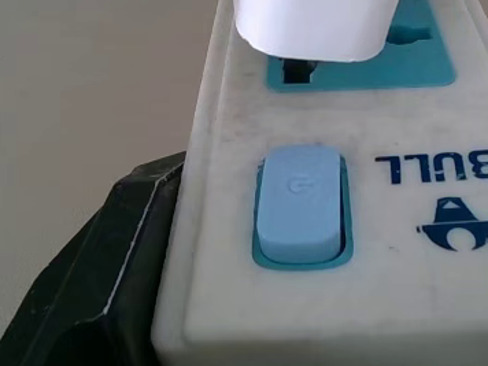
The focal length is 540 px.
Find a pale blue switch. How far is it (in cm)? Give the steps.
Pixel: (300, 183)
Opposite edges: (298, 144), (298, 263)
Size in the image = 263 - 144 = 119 px
True size: about 1.6 cm
Depth = focal length * true size / size in the image = 540 * 1.6 / 119 = 7.3 cm
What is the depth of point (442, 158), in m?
0.079
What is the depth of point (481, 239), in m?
0.070
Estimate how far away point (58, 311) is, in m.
0.058
